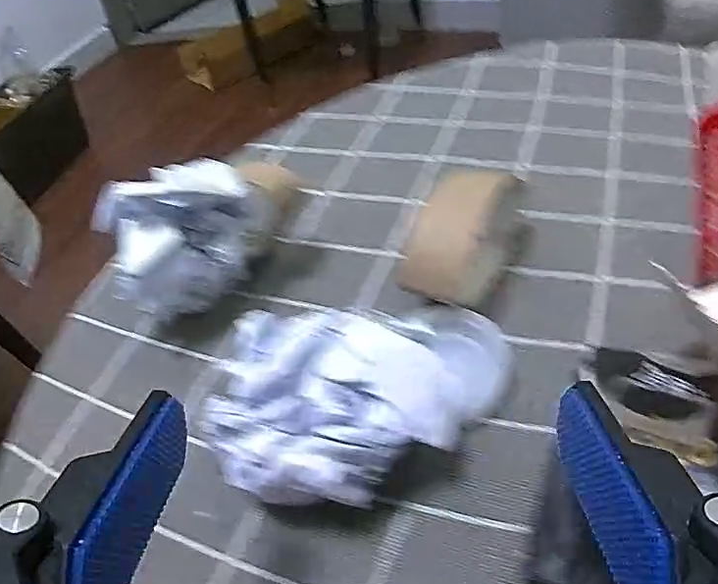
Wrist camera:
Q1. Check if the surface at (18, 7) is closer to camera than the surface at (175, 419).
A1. no

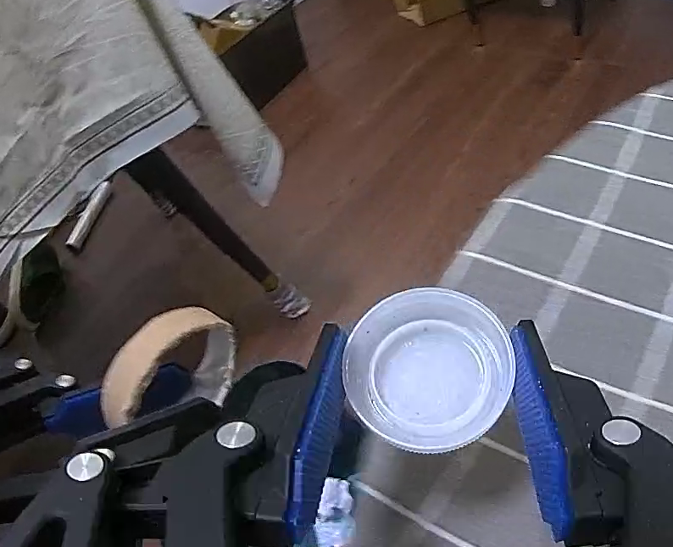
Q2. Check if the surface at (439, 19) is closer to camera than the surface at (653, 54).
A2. no

